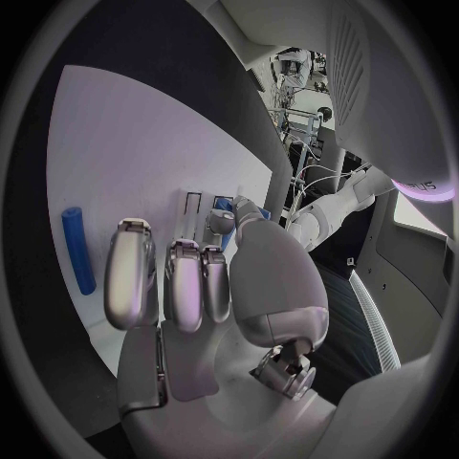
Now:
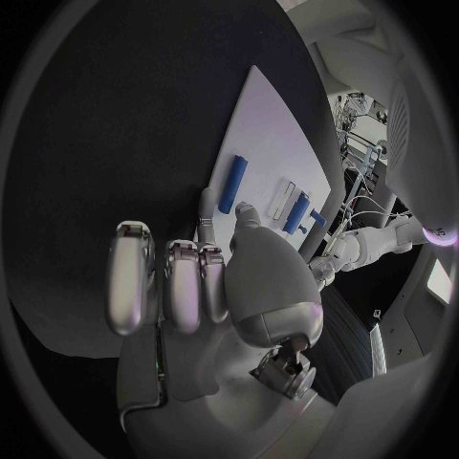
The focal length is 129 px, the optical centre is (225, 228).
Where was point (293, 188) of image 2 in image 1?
[199, 199]
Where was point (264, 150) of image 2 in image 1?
[120, 172]
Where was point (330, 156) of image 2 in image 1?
[261, 133]
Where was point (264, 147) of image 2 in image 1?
[118, 168]
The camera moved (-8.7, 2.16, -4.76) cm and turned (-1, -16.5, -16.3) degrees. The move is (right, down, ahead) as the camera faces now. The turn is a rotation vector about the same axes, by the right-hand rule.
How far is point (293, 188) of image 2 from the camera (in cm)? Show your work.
Match in image 1: (199, 199)
Lens distortion: too large to triangulate
Estimated depth ≈ 18.5 cm
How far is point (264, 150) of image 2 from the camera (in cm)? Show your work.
Match in image 1: (120, 172)
Lens distortion: too large to triangulate
Estimated depth ≈ 13.7 cm
